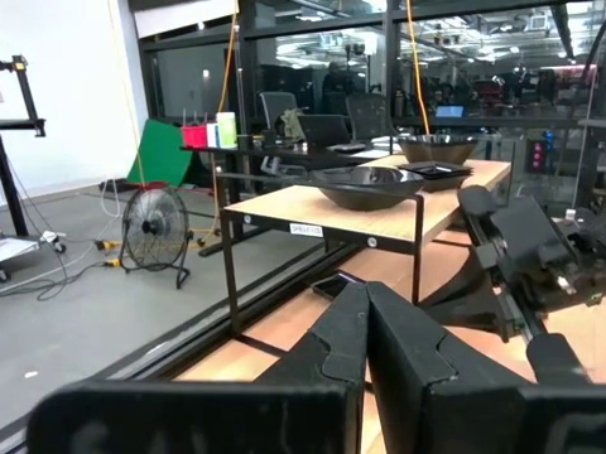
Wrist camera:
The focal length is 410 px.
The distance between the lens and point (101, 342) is 2.09 m.
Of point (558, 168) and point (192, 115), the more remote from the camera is point (192, 115).
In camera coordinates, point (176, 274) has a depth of 2.85 m.
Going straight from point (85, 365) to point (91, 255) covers 1.55 m.
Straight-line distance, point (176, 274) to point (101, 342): 0.81 m.
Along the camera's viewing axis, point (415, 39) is 3.56 m out.
